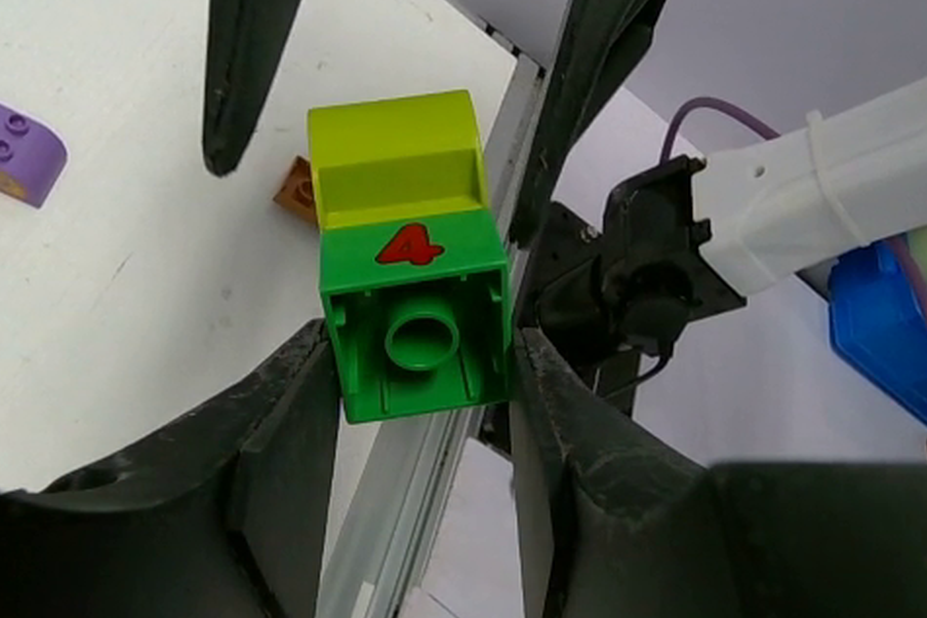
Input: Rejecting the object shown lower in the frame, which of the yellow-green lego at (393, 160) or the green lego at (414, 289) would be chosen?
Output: The yellow-green lego.
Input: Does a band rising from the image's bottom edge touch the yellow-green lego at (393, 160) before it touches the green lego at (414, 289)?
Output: No.
